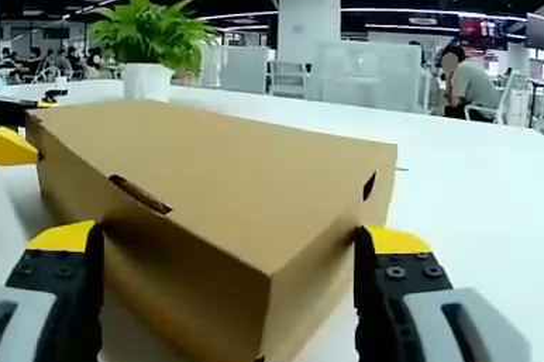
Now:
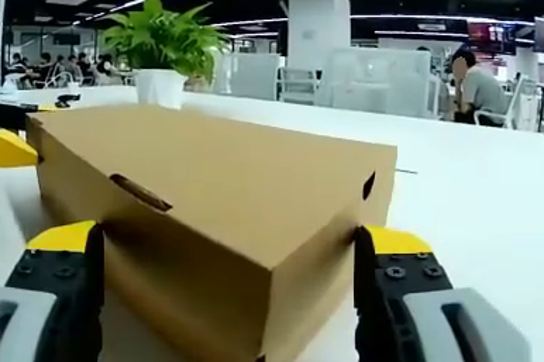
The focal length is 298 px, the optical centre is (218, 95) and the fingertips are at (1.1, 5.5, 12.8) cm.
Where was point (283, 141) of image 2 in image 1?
[278, 138]
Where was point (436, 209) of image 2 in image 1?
[429, 209]
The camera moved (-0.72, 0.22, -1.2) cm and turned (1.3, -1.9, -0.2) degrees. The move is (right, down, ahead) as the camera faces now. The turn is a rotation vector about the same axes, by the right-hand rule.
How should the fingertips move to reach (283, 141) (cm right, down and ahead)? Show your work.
Match in image 1: (278, 138)
Lens distortion: small
With the camera's turn undone = (278, 138) rotated by (-1.3, 1.9, 0.2) degrees = (288, 145)
Disparity in x = 288 - 283 = 5 px, too small to triangulate
Estimated depth ~ 17.1 cm
Right of the camera ~ 3.9 cm
Down from the camera ~ 2.7 cm
Offset = (right, down, depth) - fingertips = (3.9, 2.7, 17.1) - (1.1, 5.5, 12.8) = (2.8, -2.8, 4.3) cm
Between the fingers? no
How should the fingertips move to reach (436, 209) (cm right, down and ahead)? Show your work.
Match in image 1: (429, 209)
Lens distortion: too large to triangulate
Estimated depth ~ 24.1 cm
Right of the camera ~ 23.7 cm
Down from the camera ~ 12.4 cm
Offset = (right, down, depth) - fingertips = (23.7, 12.4, 24.1) - (1.1, 5.5, 12.8) = (22.6, 6.9, 11.3) cm
Between the fingers? no
